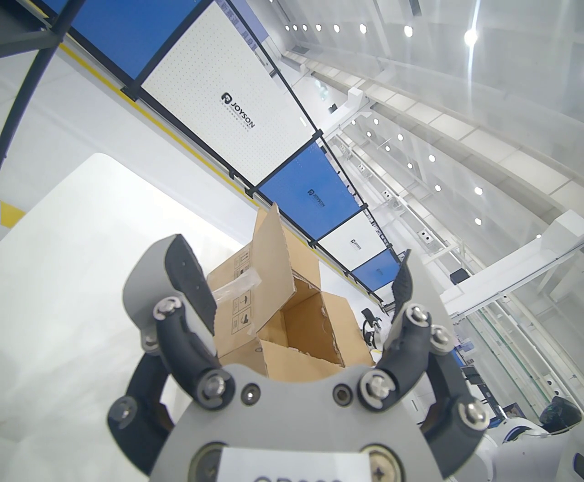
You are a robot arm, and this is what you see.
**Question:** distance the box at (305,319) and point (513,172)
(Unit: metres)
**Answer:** about 8.783 metres

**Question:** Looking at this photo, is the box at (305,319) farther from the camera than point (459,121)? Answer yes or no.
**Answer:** no

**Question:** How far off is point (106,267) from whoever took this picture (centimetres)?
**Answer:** about 36.9 centimetres

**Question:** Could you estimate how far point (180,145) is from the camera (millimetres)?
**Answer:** about 1994 millimetres

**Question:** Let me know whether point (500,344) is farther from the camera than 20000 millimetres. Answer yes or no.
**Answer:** no

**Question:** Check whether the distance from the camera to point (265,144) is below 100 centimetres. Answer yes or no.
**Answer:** no

